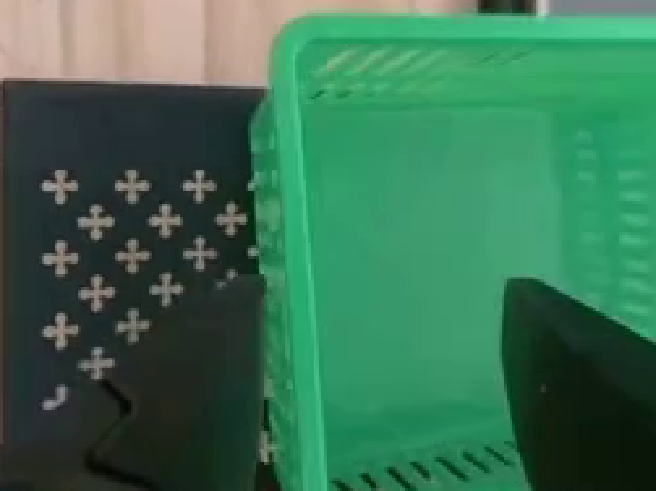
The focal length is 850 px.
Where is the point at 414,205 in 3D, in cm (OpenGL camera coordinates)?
(2.3, 1.1, -22.2)

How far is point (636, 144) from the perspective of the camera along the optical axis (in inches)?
9.71

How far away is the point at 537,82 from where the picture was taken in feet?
0.671

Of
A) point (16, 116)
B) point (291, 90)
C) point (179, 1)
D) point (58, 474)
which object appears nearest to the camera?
point (58, 474)

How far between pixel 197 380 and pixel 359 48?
3.79 inches

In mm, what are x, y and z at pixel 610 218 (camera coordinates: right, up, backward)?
(82, 8, -247)

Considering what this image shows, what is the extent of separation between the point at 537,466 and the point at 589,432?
0.016 meters

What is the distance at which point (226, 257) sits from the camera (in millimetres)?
203

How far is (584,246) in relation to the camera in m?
0.245

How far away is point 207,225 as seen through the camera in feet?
0.657

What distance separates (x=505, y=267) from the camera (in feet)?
0.771

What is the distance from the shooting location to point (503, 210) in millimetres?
234

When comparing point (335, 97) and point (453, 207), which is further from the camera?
point (453, 207)

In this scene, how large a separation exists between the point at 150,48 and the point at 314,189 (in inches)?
5.81

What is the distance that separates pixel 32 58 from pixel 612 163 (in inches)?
8.23

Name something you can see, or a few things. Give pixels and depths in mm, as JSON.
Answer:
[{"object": "green basket", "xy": [445, 225], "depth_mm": 226}, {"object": "black perforated shelf", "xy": [118, 265], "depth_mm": 193}]

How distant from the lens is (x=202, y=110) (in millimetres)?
198
